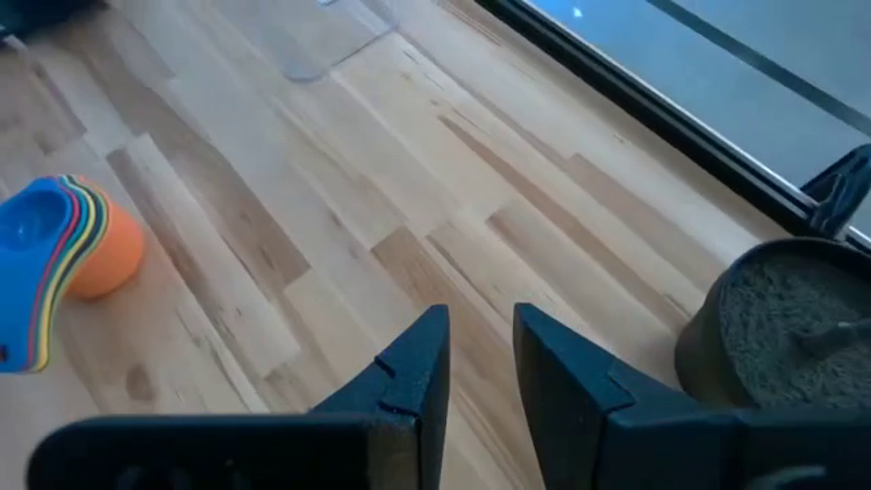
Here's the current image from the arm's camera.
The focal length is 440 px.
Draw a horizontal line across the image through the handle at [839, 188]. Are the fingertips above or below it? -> below
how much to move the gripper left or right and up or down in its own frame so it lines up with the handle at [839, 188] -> right by 30.3 cm and down by 2.2 cm
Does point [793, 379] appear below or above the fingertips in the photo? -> below
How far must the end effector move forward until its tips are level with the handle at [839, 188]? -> approximately 24.8 cm
